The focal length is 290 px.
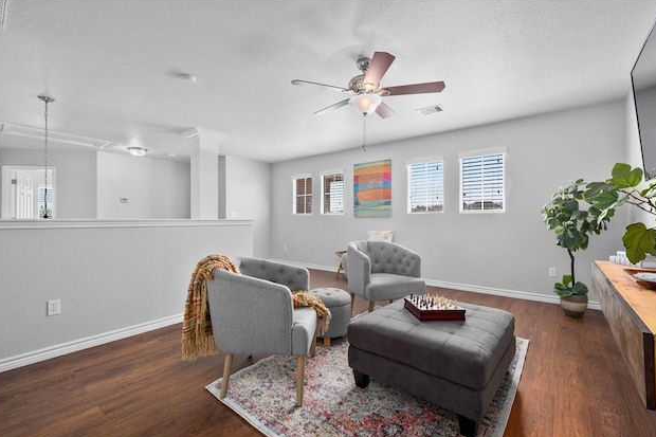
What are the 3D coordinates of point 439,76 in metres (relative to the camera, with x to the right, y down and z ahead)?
(1.09, -1.39, 2.91)

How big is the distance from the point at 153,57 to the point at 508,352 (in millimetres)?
3603

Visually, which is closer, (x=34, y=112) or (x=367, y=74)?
(x=367, y=74)

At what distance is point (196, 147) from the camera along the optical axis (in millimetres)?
4763

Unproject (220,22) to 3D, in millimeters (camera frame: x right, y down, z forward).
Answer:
(-777, -1413, 2123)

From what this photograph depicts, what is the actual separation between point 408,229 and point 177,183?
5687 millimetres

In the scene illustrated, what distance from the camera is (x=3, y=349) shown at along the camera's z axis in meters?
2.19

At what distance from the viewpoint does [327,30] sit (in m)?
2.18

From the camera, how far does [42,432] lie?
1.56m

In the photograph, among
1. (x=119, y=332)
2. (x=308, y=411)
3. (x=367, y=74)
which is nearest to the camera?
(x=308, y=411)

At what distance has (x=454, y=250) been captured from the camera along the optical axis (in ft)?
15.5

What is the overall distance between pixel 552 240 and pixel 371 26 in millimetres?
3585

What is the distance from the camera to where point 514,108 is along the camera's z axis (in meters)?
3.75

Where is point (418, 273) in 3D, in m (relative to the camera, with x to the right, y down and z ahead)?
(1.08, 0.66, 3.55)

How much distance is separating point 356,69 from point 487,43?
3.53 feet

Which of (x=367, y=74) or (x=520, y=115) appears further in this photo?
(x=520, y=115)

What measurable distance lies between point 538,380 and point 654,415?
544mm

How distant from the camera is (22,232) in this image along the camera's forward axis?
7.49 ft

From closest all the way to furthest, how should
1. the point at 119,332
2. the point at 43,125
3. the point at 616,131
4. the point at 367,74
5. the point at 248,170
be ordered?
the point at 367,74 < the point at 119,332 < the point at 616,131 < the point at 43,125 < the point at 248,170

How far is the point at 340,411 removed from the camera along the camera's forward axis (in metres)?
1.71

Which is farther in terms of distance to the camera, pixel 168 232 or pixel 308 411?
pixel 168 232

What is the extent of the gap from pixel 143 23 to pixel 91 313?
8.05ft

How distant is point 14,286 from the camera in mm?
2237
